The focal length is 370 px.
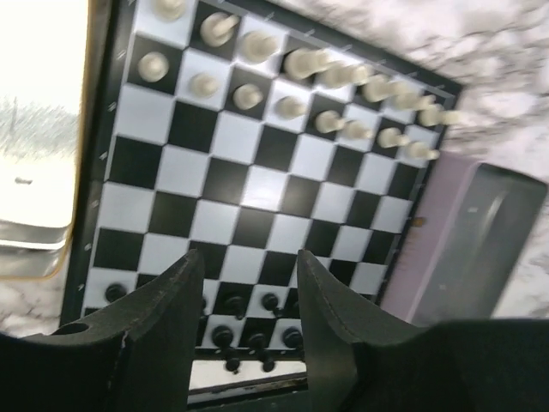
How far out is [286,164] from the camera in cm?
28.4

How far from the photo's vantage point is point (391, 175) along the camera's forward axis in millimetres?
322

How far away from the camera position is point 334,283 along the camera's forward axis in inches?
4.12

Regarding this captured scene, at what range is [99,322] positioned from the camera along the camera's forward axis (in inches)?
3.00

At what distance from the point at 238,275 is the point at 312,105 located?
0.14m

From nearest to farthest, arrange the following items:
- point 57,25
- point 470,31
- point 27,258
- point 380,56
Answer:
point 57,25 → point 27,258 → point 380,56 → point 470,31

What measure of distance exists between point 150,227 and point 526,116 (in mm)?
378

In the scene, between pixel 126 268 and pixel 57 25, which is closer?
pixel 57 25

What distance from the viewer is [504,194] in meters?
0.39

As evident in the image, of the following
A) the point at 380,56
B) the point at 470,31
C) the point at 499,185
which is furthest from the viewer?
the point at 499,185

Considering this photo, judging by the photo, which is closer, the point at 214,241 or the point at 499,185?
the point at 214,241

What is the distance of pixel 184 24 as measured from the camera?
0.756 ft

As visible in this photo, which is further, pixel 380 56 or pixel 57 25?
pixel 380 56

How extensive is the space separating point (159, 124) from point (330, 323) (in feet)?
0.65

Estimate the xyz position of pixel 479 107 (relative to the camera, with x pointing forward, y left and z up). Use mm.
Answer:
(355, -194, 93)

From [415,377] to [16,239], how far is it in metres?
0.28

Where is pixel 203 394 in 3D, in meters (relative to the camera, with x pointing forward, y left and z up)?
(0.349, 0.068, -0.179)

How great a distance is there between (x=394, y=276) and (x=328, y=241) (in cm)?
8.9

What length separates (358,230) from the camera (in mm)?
329

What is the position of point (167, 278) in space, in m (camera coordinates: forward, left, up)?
(0.108, 0.031, -0.021)

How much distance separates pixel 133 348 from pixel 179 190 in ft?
0.65

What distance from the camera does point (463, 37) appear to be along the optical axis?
0.32m

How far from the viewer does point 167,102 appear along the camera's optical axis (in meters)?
0.24
